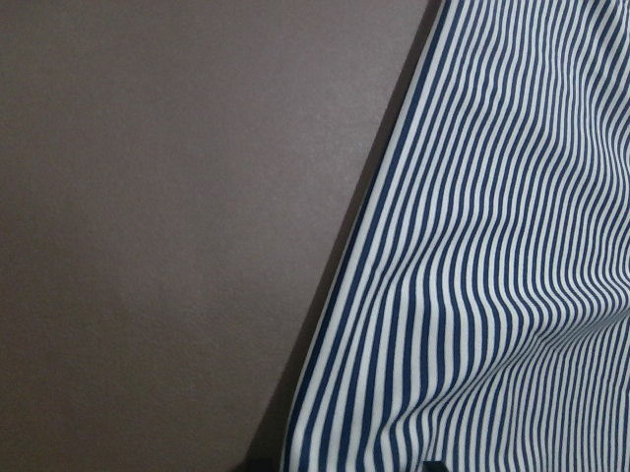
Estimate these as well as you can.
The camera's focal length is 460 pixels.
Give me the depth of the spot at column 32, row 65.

13.2 cm or so.

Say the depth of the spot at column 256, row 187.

Somewhere near 16.1 cm.

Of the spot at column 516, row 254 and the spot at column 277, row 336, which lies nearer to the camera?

The spot at column 277, row 336 is the nearer one.

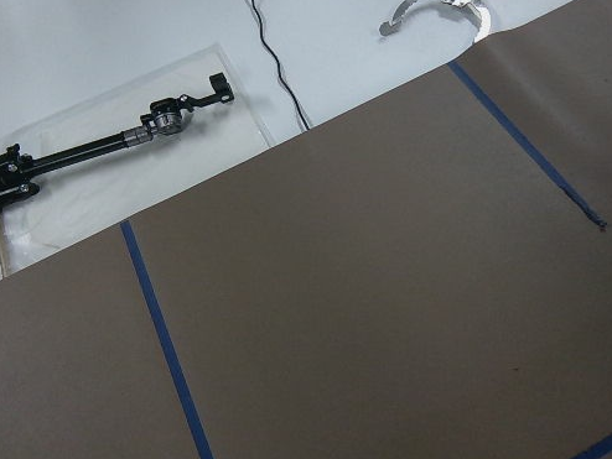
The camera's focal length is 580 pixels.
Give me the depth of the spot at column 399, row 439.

46.9 cm or so.

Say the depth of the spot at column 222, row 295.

Somewhere near 55.8 cm.

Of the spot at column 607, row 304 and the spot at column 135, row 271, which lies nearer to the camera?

The spot at column 607, row 304 is the nearer one.

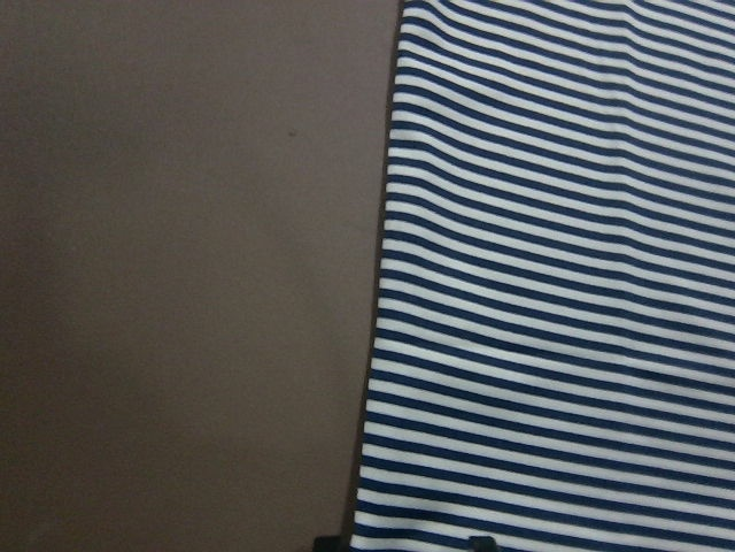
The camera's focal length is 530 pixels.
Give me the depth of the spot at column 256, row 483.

15.8 cm or so.

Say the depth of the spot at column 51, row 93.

Somewhere near 16.5 cm.

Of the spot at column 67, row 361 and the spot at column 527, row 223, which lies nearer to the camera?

The spot at column 67, row 361 is the nearer one.

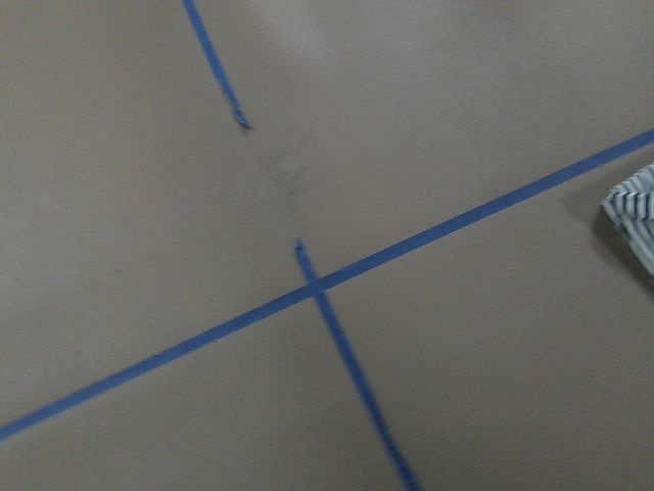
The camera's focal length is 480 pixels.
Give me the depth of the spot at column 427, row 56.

39.8 cm or so.

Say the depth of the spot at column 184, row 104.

Somewhere near 41.5 cm.

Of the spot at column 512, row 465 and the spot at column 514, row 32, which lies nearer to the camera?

The spot at column 512, row 465 is the nearer one.

